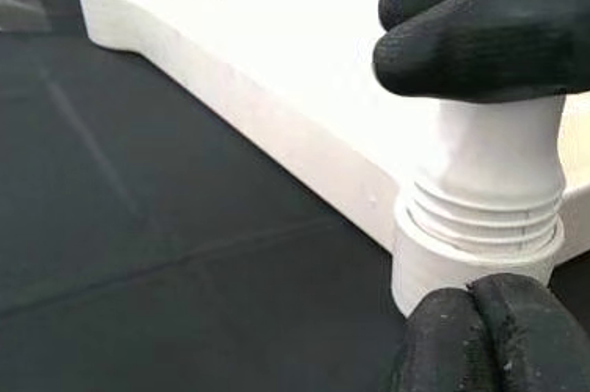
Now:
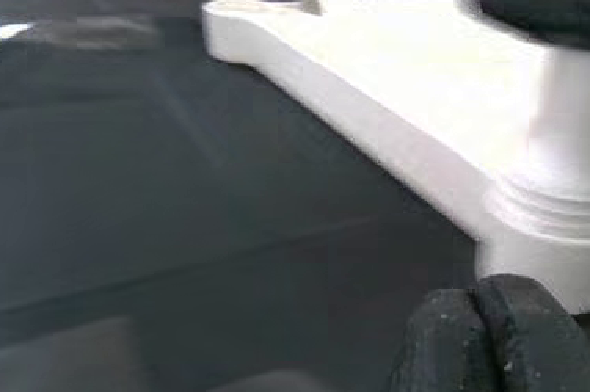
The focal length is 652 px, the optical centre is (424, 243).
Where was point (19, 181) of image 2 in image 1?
out of view
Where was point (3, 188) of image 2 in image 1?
out of view
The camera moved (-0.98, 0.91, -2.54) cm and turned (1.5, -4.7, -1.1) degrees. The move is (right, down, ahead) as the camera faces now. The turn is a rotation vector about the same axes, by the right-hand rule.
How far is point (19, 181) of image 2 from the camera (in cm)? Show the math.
Same point in image 1: out of view, so can't triangulate
Depth ≈ 32.0 cm
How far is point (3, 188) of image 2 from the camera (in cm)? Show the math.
Same point in image 1: out of view, so can't triangulate
Depth ≈ 31.2 cm
